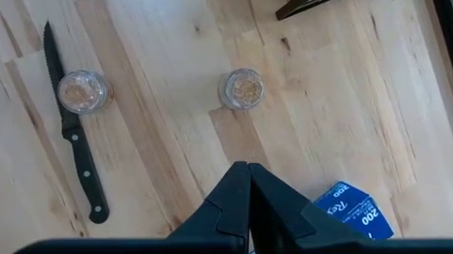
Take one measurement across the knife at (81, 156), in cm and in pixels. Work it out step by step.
Physical size ≈ 19.9 cm
Opposite edges: (43, 39), (102, 222)
Apparent size = √((102 − 43)² + (222 − 39)²) = 192 px
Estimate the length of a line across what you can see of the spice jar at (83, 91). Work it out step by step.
Physical size ≈ 3.7 cm
Opposite edges: (83, 71), (83, 113)
Apparent size = 113 − 71 = 42 px
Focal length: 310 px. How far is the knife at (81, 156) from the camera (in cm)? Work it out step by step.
Depth = focal length × physical size / apparent size = 310 × 19.9 / 192 = 32.1 cm
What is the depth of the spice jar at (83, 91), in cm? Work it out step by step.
Depth = focal length × physical size / apparent size = 310 × 3.7 / 42 = 27.3 cm
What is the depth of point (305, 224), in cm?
6.3
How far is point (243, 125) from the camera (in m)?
0.350
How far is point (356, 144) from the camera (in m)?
0.375
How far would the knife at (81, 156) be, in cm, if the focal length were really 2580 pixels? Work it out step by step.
Depth = focal length × physical size / apparent size = 2580 × 19.9 / 192 = 267.4 cm
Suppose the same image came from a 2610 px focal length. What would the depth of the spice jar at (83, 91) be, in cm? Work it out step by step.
Depth = focal length × physical size / apparent size = 2610 × 3.7 / 42 = 229.9 cm
